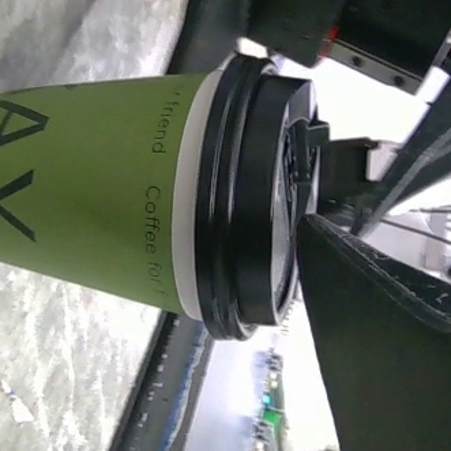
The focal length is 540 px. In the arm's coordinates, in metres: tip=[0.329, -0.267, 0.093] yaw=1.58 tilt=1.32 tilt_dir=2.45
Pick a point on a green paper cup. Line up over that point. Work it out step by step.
Green paper cup: at (111, 180)
Spot straight below the gripper: (116, 221)
Gap right in the image ≈ -0.002 m
Gap up in the image ≈ 0.012 m
Image right, in the arm's axes = (cos(yaw), sin(yaw)) = (cos(1.58), sin(1.58)) = (-0.009, 1.000)
Image up, in the arm's axes = (-sin(yaw), cos(yaw)) = (-1.000, -0.009)
Move = gap right * image right + gap up * image up = -0.002 * (-0.009, 1.000) + 0.012 * (-1.000, -0.009) = (-0.012, -0.002) m
Target = tip + move = (0.329, -0.267) + (-0.012, -0.002) = (0.317, -0.269) m
Length of the move = sqrt((-0.012)^2 + (-0.002)^2) = 0.012 m
Lined up to begin with (within 0.02 m)? 0.012 < 0.02, so yes
